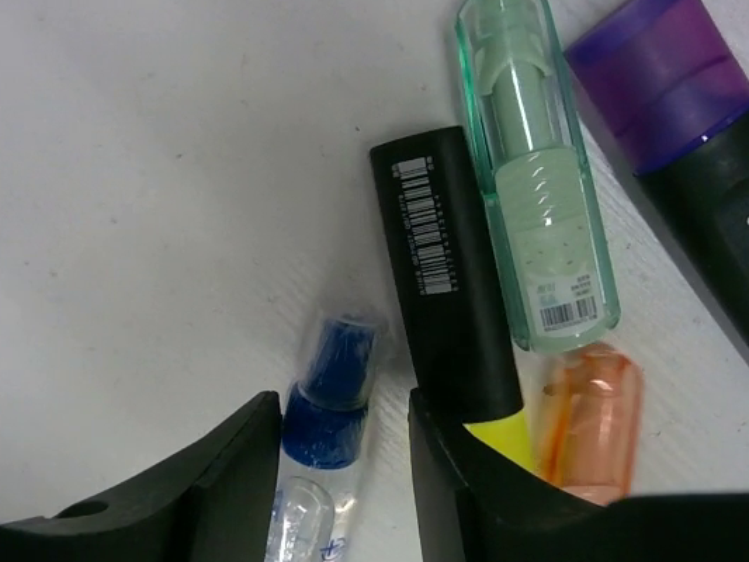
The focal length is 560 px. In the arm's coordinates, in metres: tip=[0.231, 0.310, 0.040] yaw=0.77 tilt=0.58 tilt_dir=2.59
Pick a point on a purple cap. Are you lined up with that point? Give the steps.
Purple cap: at (656, 68)
Where the gripper would land: (344, 400)
Gap right in the image ≈ 0.066 m
Gap up in the image ≈ 0.080 m
Image right, in the arm's axes = (cos(yaw), sin(yaw)) = (cos(0.77), sin(0.77)) = (0.718, 0.696)
Image up, in the arm's axes = (-sin(yaw), cos(yaw)) = (-0.696, 0.718)
Move = gap right × image right + gap up × image up = 0.066 × (0.718, 0.696) + 0.080 × (-0.696, 0.718) = (-0.008, 0.103) m
Goal = tip + move = (0.231, 0.310) + (-0.008, 0.103) = (0.223, 0.413) m
Distance to move = √((-0.008)² + 0.103²) = 0.103 m
Lined up (within 0.02 m)? 0.103 ≥ 0.02, so no
